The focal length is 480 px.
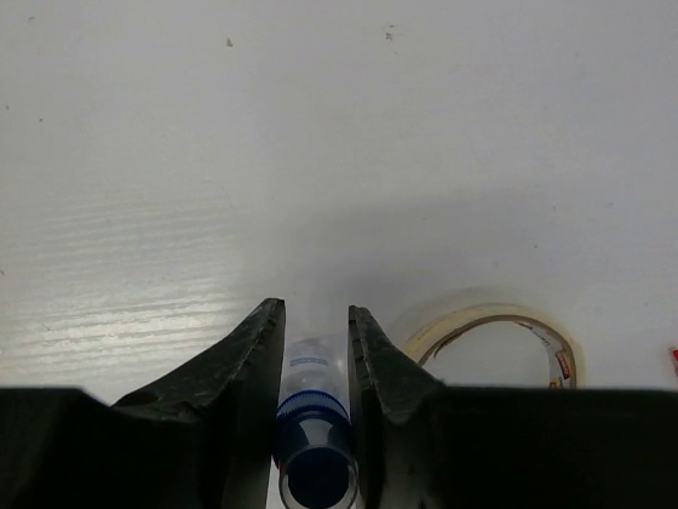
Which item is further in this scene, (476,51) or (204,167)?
(476,51)

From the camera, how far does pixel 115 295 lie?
219 mm

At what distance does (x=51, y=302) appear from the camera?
215 millimetres

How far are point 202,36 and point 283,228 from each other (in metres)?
0.10

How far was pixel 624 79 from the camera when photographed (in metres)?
0.26

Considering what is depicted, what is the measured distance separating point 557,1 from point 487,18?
0.04m

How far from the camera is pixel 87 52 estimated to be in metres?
0.23

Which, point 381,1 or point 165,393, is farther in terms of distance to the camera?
point 381,1

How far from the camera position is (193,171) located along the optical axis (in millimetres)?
228

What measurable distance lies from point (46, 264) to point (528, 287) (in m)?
0.23

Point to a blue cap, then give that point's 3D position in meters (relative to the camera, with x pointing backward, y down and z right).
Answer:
[311,419], at (-0.115, 0.040, -0.007)

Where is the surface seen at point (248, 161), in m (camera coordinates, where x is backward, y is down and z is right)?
(-0.232, -0.045, -0.044)

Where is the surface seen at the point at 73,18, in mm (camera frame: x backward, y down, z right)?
(-227, -113, -128)

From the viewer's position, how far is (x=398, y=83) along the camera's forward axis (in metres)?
0.25

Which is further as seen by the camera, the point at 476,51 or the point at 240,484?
the point at 476,51

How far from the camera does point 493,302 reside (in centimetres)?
24.3

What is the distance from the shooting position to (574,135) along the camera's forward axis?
25.7 cm

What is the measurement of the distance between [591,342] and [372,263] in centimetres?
12.4
